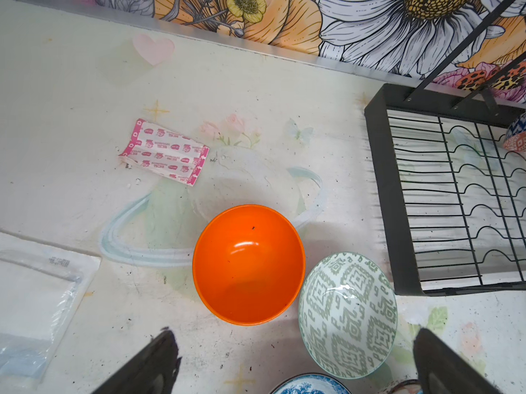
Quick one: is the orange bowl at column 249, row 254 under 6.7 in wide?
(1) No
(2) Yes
2
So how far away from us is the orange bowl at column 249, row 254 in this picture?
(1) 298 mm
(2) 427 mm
1
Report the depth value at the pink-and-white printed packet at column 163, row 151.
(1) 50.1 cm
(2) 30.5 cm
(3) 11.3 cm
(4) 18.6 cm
2
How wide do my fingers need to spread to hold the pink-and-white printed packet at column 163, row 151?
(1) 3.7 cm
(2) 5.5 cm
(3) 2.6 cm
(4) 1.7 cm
2
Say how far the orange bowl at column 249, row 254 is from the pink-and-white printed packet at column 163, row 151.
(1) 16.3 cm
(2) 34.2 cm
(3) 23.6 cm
1
